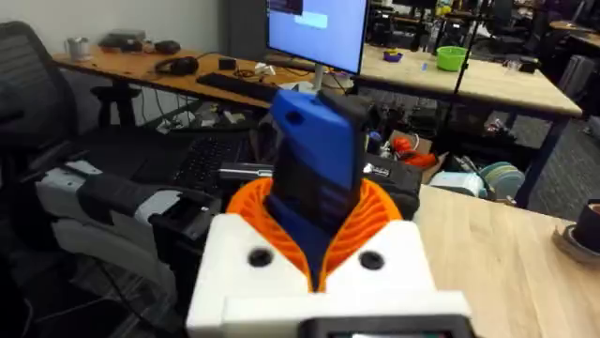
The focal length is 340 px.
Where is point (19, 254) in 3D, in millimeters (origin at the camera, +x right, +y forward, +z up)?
(-1399, 1684, -447)

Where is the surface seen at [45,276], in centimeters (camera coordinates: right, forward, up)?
(-119.8, 158.8, -52.2)

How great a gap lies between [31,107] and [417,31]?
4.211 metres

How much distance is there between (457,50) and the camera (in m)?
2.528

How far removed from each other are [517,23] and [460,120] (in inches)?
169.85

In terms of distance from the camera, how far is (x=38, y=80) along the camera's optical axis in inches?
61.90

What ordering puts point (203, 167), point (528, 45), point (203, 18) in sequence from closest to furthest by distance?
point (203, 167) < point (203, 18) < point (528, 45)

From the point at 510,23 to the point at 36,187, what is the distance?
21.769 ft

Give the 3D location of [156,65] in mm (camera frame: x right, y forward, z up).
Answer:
(-777, 1801, 517)

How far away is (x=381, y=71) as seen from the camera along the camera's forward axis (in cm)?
229.8

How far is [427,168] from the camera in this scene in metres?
1.054

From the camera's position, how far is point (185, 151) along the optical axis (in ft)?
2.981

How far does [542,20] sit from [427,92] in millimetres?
4605

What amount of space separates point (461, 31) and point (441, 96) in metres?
1.794

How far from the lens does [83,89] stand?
2073 mm

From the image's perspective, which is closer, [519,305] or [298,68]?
[519,305]

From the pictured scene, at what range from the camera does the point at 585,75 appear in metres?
4.153

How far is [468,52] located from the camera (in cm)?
194.7

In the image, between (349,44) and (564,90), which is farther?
(564,90)

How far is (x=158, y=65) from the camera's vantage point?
5.903 ft

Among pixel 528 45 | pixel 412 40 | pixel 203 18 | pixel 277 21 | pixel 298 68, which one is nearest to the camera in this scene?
pixel 277 21

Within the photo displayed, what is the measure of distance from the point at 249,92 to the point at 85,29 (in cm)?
126.9

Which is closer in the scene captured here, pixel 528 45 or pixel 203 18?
pixel 203 18
